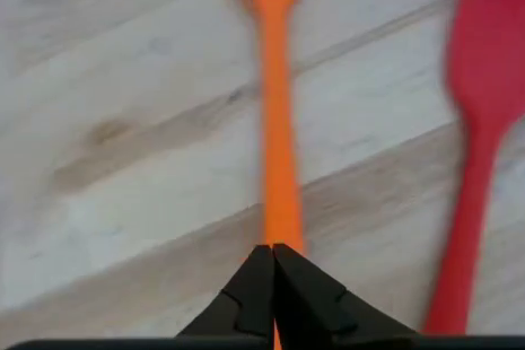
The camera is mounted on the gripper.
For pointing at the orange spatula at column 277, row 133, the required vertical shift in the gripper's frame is up.
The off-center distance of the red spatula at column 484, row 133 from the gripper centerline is 8.7 cm right.
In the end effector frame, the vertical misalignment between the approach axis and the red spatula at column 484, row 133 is 2.9 cm up.
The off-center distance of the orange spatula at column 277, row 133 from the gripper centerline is 0.8 cm right.
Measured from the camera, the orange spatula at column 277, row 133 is 15.0 cm away.
